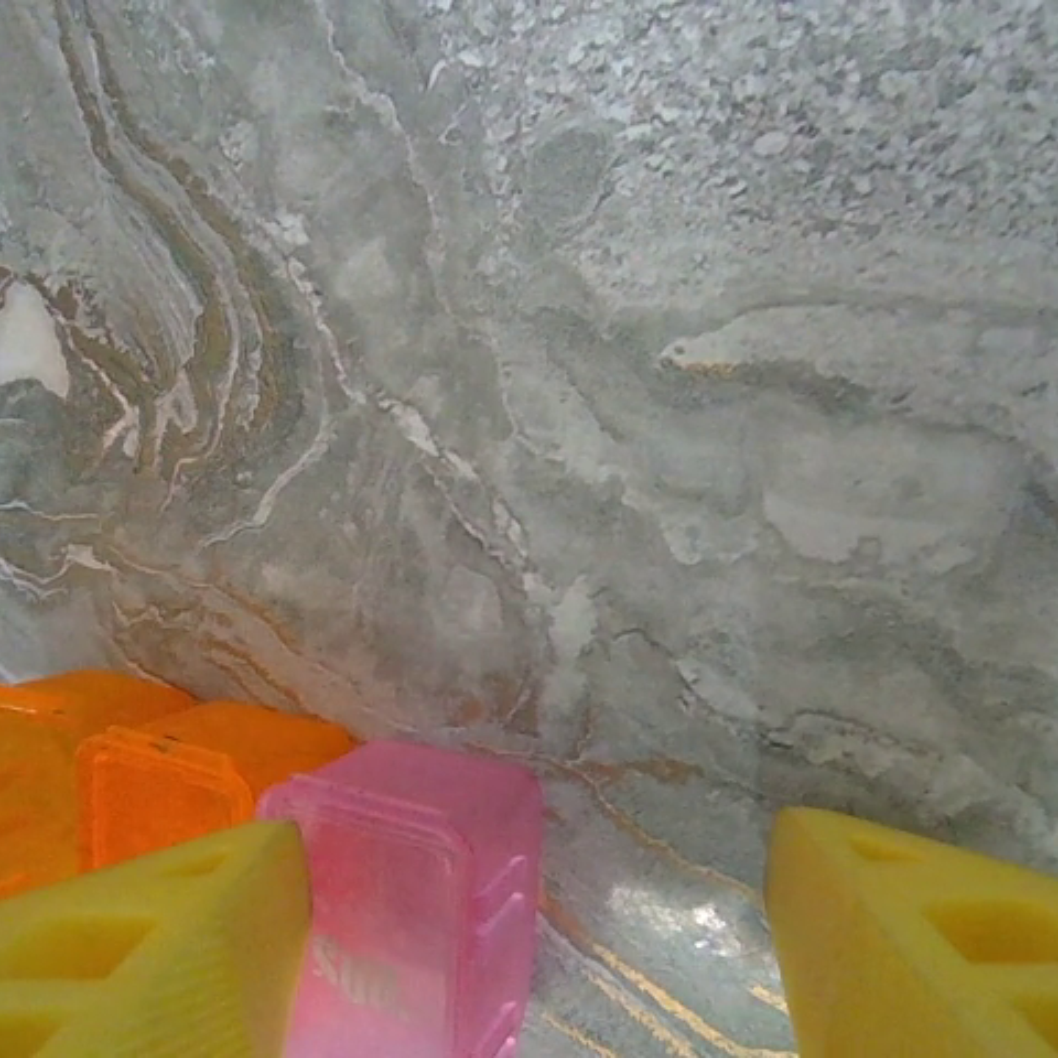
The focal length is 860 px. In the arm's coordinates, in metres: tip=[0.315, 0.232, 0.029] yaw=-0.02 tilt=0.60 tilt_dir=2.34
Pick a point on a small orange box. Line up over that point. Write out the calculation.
Small orange box: pixel (168, 781)
Going straight down, the gripper lands at: (540, 853)
Offset right in the picture ≈ -0.046 m
Offset up in the picture ≈ 0.005 m
Picture right, in the arm's axes = (cos(yaw), sin(yaw)) = (cos(-0.02), sin(-0.02)) = (1.000, -0.020)
Picture up, in the arm's axes = (-sin(yaw), cos(yaw)) = (0.020, 1.000)
Move = offset right × picture right + offset up × picture up = -0.046 × (1.000, -0.020) + 0.005 × (0.020, 1.000) = (-0.046, 0.006) m
Target = tip + move = (0.315, 0.232) + (-0.046, 0.006) = (0.269, 0.238) m
Length of the move = √((-0.046)² + 0.006²) = 0.046 m
Lined up before moving (within 0.02 m)? 0.046 ≥ 0.02, so no
